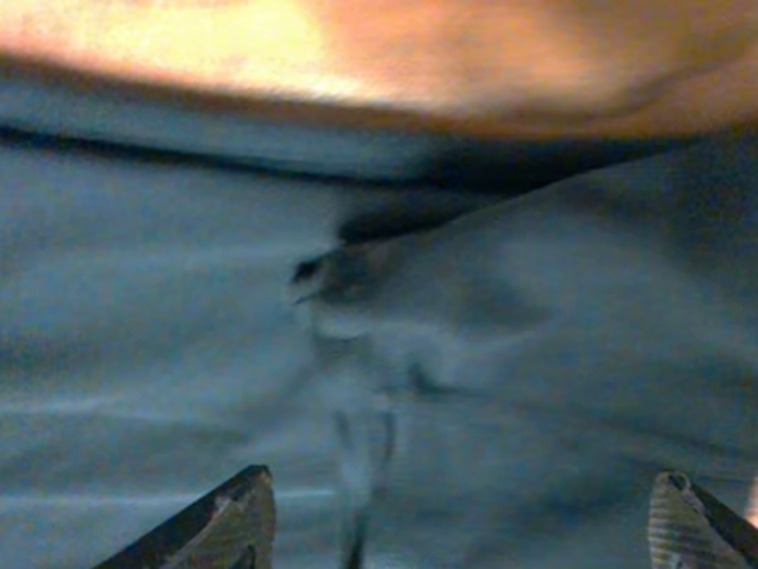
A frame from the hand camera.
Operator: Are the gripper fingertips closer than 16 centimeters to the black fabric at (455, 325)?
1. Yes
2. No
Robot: 1
